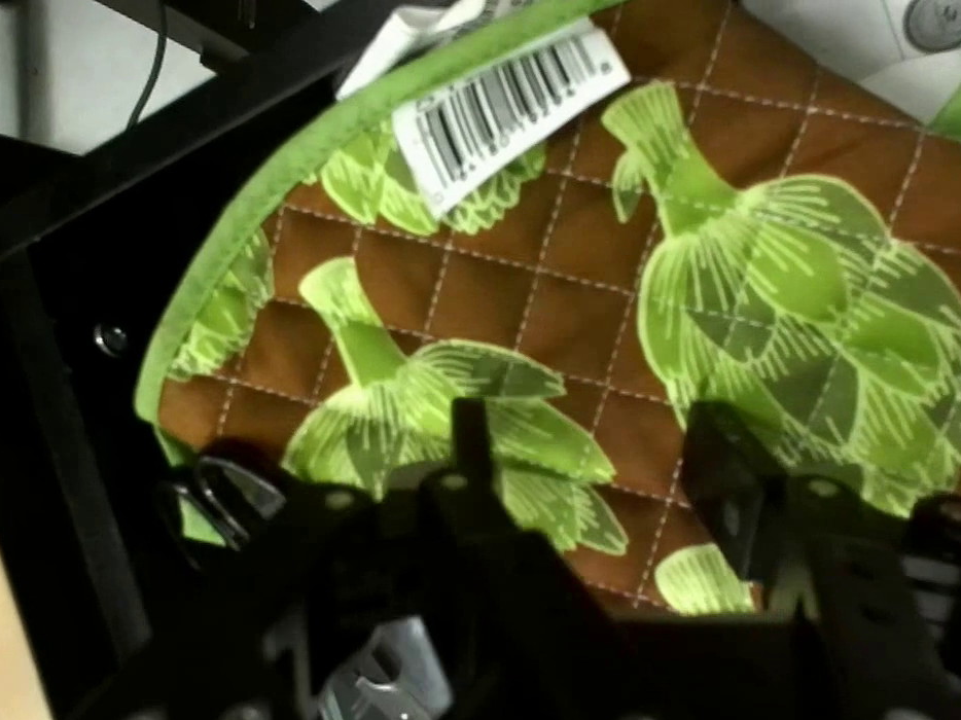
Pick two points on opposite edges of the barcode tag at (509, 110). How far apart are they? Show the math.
Actual span ≈ 2.0 cm
Opposite edges: (481, 71), (534, 145)
Span in pixels = √((534 − 481)² + (145 − 71)²) = 91 px
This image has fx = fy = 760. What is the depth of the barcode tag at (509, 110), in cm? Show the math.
Depth = focal length × actual span ÷ span in pixels = 760 × 2.0 ÷ 91 = 16.7 cm
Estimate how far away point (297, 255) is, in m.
0.180
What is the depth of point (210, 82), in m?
0.182
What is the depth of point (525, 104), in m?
0.157
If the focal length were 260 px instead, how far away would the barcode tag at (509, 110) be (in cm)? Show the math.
Depth = focal length × actual span ÷ span in pixels = 260 × 2.0 ÷ 91 = 5.7 cm
